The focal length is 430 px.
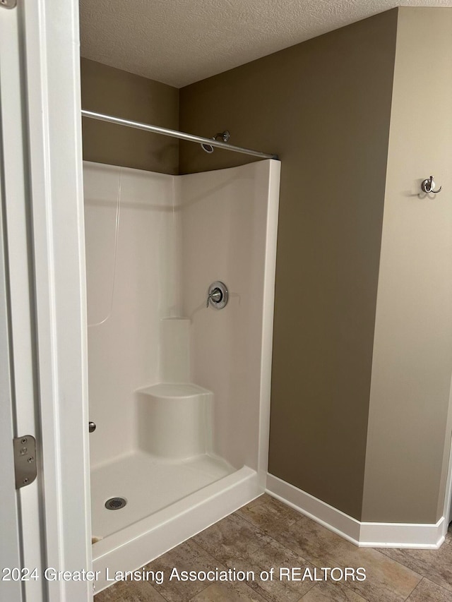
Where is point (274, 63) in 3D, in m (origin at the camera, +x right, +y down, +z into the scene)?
(0.25, -1.22, 2.20)

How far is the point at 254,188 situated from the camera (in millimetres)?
2248

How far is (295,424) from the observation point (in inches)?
88.0

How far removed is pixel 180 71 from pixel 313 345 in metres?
1.73

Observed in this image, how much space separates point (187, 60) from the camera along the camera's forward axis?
2.30 metres

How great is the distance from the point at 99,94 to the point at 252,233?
1184mm

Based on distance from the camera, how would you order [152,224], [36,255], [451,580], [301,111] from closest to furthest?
[36,255], [451,580], [301,111], [152,224]

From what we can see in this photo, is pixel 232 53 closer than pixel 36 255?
No

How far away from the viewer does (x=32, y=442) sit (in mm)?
783

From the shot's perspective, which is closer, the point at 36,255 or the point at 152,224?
the point at 36,255

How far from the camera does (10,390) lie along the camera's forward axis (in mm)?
750

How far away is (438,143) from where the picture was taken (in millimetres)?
1792

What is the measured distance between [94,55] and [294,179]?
1.27m

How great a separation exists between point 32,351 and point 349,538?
186 cm

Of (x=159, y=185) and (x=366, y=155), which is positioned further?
(x=159, y=185)

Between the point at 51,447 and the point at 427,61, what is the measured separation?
195cm

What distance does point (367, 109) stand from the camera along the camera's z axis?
73.0 inches

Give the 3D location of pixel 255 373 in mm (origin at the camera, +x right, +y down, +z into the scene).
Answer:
(158, 393, 2312)

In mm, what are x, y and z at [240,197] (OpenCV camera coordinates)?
(79, -564, 2344)

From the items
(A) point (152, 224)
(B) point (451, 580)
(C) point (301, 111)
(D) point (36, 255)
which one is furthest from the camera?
(A) point (152, 224)

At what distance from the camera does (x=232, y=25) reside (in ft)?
6.28

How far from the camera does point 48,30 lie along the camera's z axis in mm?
744

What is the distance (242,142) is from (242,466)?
5.98ft
